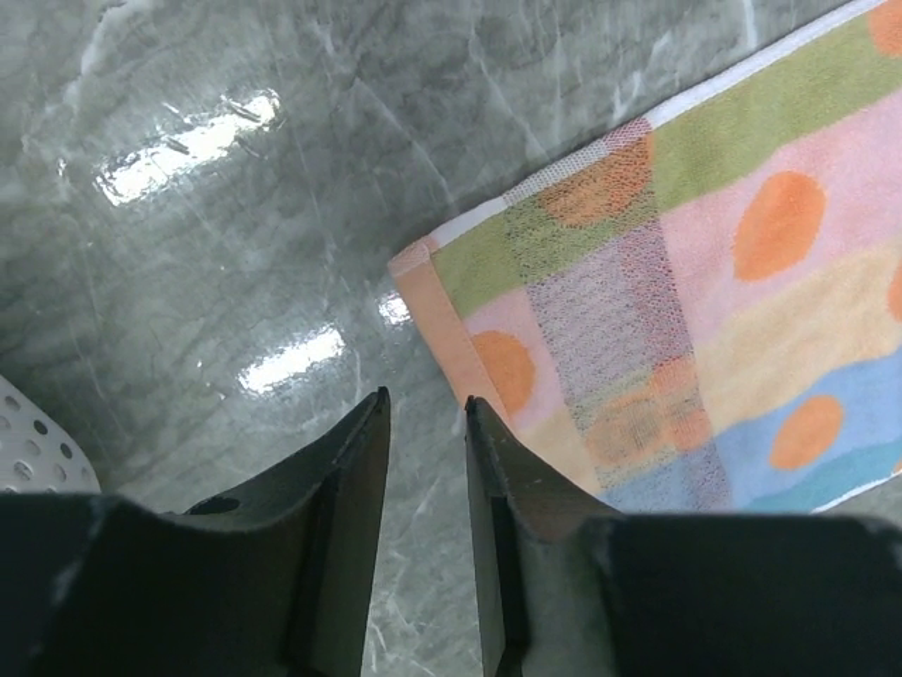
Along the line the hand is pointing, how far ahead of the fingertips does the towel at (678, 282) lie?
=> 0.084 m.
